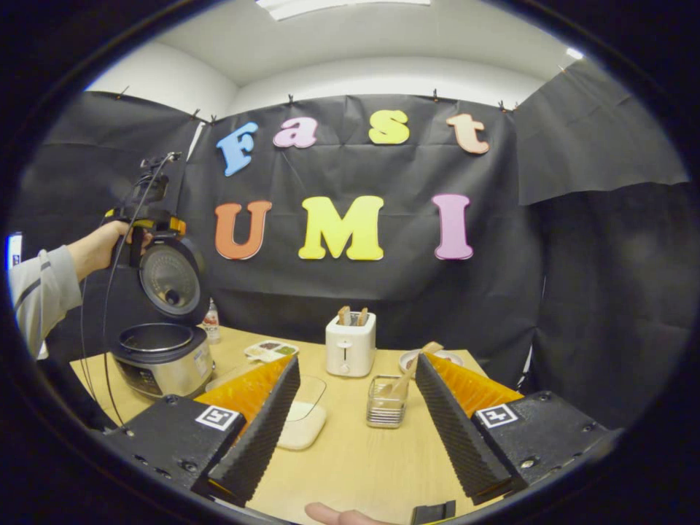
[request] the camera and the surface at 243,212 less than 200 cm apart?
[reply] yes
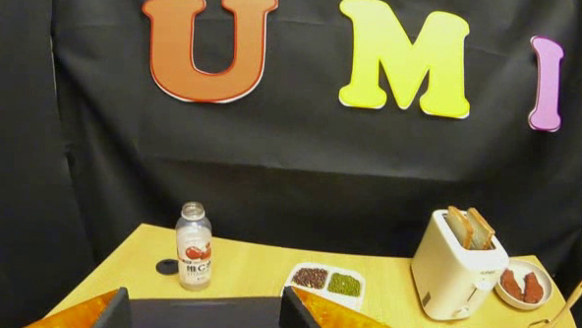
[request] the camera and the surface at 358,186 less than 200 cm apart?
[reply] yes
